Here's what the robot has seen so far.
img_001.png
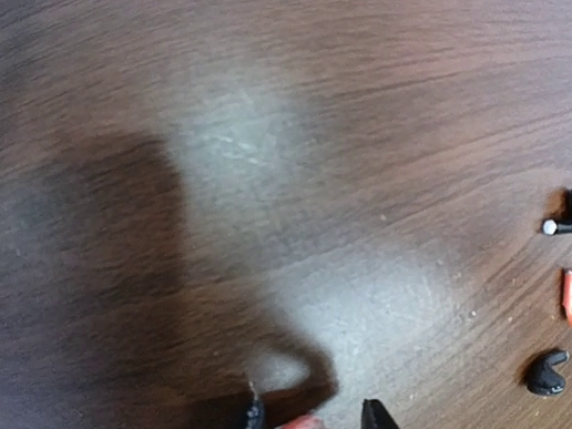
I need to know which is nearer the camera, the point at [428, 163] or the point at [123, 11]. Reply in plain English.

When the point at [428, 163] and the point at [123, 11] are compared by distance to the camera, the closer is the point at [123, 11].

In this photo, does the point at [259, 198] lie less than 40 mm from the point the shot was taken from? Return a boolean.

false

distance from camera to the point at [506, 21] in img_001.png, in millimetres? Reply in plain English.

The point at [506, 21] in img_001.png is at a depth of 111 mm.

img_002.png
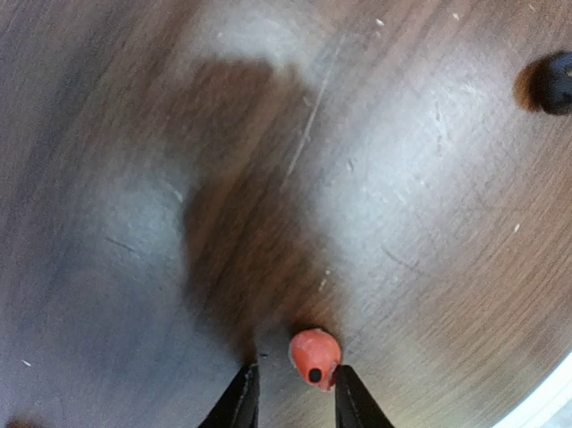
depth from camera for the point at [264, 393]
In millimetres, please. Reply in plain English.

The distance from the camera to the point at [264, 393] comes out to 99 mm.

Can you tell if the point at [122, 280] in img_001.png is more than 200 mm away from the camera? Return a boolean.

false

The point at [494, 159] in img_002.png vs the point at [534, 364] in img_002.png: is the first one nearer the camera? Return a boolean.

true

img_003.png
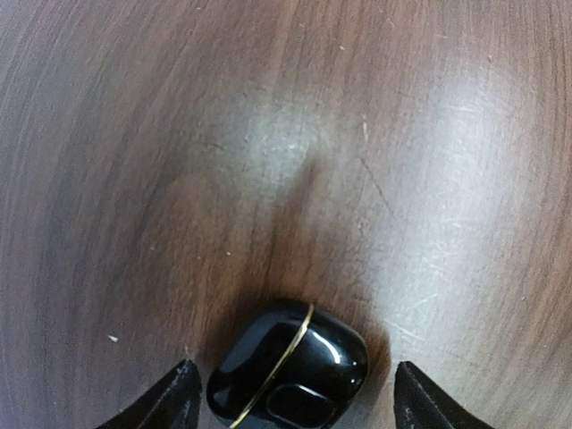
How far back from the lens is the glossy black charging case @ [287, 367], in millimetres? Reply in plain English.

The glossy black charging case @ [287, 367] lies at roughly 82 mm from the camera.

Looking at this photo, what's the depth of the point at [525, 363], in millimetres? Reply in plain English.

The range from the camera to the point at [525, 363] is 99 mm.

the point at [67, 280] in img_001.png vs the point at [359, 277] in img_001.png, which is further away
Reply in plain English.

Seen from the camera, of the point at [67, 280] in img_001.png and the point at [359, 277] in img_001.png the further one is the point at [359, 277] in img_001.png.

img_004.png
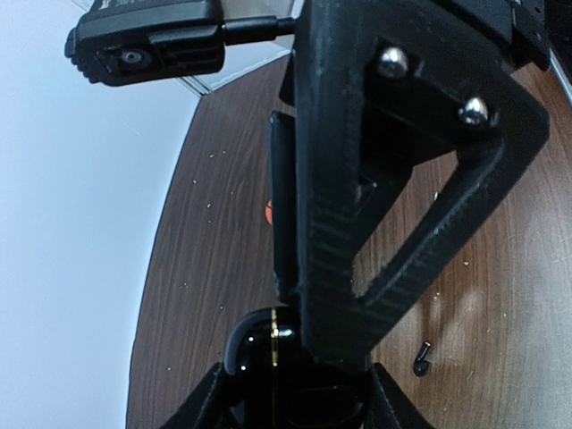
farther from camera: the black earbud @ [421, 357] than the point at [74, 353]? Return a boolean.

false

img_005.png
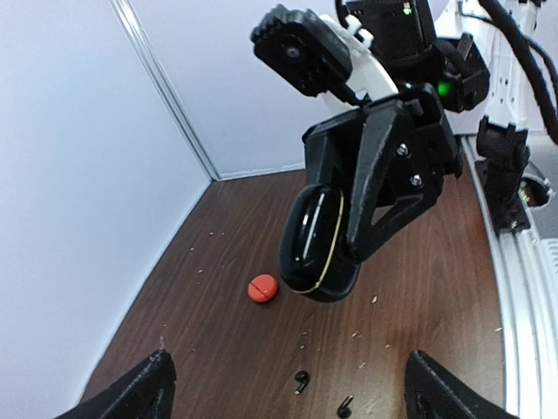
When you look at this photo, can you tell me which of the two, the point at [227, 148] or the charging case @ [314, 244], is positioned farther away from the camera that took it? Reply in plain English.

Comparing the charging case @ [314, 244] and the point at [227, 148], the more distant object is the point at [227, 148].

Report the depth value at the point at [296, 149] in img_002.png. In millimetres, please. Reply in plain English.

The estimated depth of the point at [296, 149] in img_002.png from the camera is 67 mm.

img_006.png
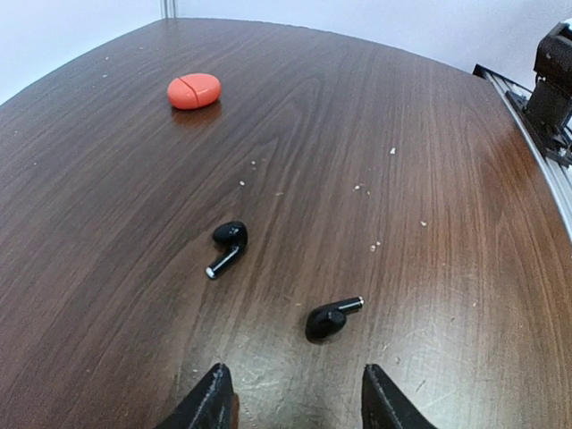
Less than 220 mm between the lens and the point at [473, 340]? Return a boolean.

true

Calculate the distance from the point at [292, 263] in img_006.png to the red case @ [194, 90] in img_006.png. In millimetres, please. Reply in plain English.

Between the point at [292, 263] in img_006.png and the red case @ [194, 90] in img_006.png, the distance is 179 mm.

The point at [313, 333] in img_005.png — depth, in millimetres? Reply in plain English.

The point at [313, 333] in img_005.png is at a depth of 400 mm.

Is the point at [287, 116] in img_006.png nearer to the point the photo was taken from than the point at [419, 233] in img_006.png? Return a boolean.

false

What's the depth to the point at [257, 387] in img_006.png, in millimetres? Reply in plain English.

Seen from the camera, the point at [257, 387] in img_006.png lies at a depth of 112 mm.

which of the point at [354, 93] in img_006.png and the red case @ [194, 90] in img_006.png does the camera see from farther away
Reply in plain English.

As for the point at [354, 93] in img_006.png and the red case @ [194, 90] in img_006.png, the farther away is the point at [354, 93] in img_006.png.

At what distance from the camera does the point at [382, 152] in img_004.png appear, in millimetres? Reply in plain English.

The point at [382, 152] in img_004.png appears at a camera distance of 125 mm.

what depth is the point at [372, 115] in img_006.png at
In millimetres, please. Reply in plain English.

The camera sees the point at [372, 115] in img_006.png at a depth of 268 mm.

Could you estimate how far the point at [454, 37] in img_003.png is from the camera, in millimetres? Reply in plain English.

From where the picture was taken, the point at [454, 37] in img_003.png is about 98 mm away.

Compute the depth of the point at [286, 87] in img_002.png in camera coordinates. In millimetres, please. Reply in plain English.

The depth of the point at [286, 87] in img_002.png is 61 mm.

